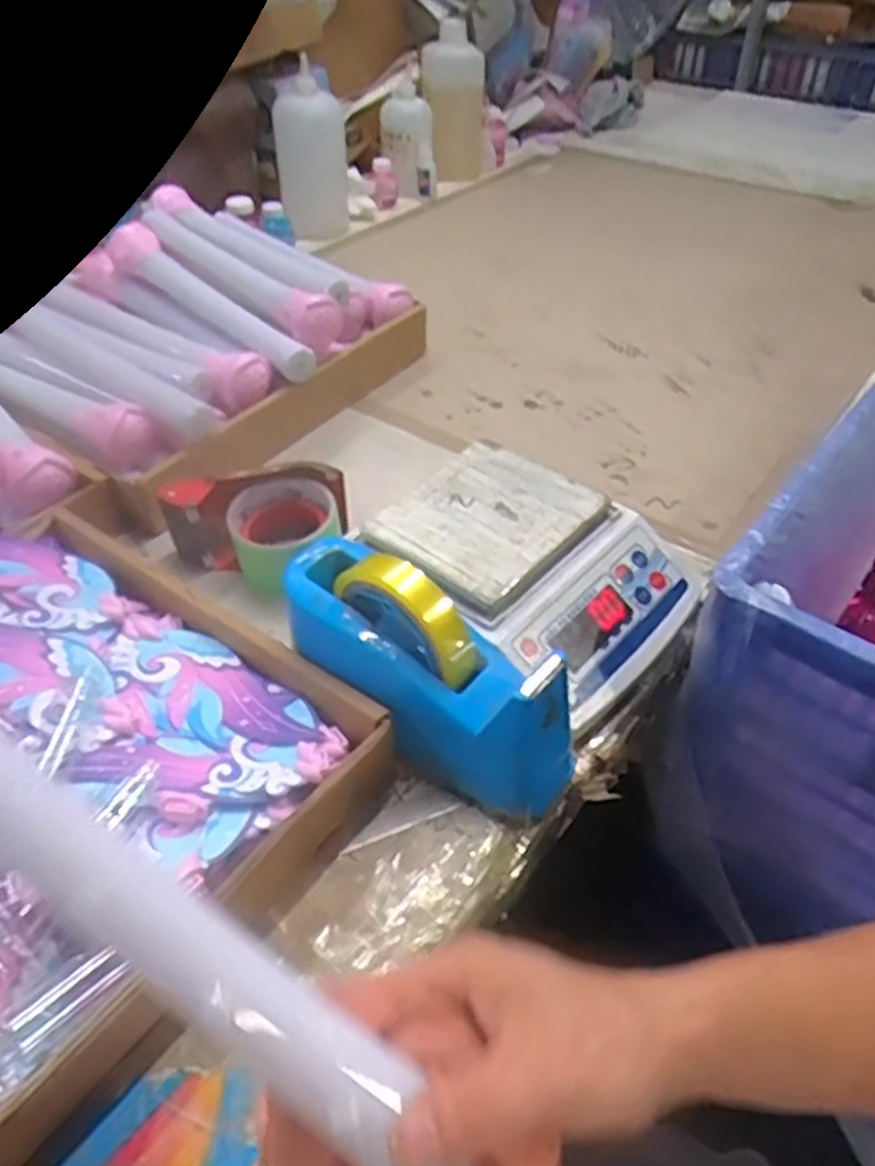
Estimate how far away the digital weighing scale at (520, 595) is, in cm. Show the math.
Edges: (437, 471), (651, 666)
Actual size ≈ 21.1 cm
Apparent size = sqrt((651 - 437)^2 + (666 - 471)^2) = 290 px
Focal length ≈ 800 px
Distance = focal length * actual size / apparent size = 800 * 21.1 / 290 = 58.2 cm
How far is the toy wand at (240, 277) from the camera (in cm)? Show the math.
Edges: (146, 206), (338, 337)
Actual size ≈ 24.0 cm
Apparent size = sqrt((338 - 146)^2 + (337 - 206)^2) = 232 px
Distance = focal length * actual size / apparent size = 800 * 24.0 / 232 = 82.8 cm
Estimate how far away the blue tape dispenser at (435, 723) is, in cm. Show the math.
Edges: (283, 591), (573, 758)
Actual size ≈ 20.3 cm
Apparent size = sqrt((573 - 283)^2 + (758 - 591)^2) = 335 px
Distance = focal length * actual size / apparent size = 800 * 20.3 / 335 = 48.5 cm
